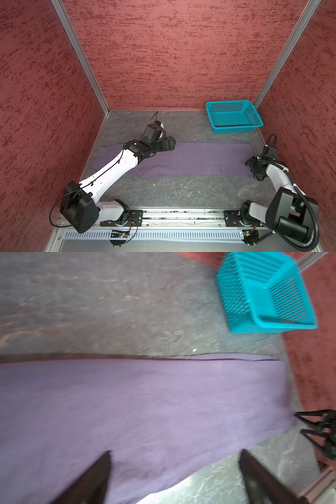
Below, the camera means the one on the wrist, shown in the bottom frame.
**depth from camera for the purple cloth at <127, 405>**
27.6cm

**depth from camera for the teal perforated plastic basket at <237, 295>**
37.6cm

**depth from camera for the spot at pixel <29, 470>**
20.9cm

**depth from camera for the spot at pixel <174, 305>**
37.2cm

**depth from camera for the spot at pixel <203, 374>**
36.1cm

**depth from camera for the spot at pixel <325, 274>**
49.2cm

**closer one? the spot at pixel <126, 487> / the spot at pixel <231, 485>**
the spot at pixel <126, 487>

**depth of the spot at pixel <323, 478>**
46.8cm

